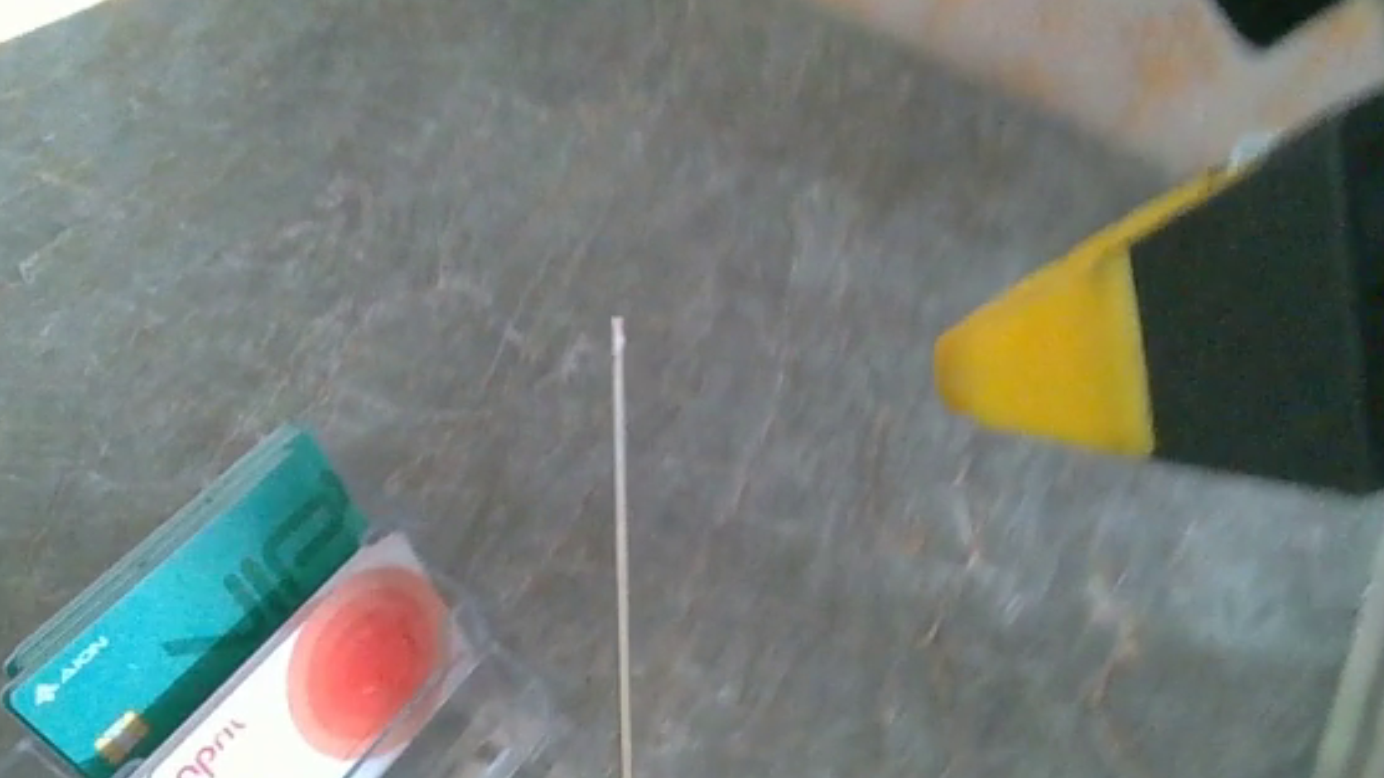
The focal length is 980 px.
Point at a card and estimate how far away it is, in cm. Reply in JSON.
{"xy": [180, 615], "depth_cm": 23.1}
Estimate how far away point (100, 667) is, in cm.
21.8
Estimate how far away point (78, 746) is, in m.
0.217
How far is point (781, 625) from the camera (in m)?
0.367
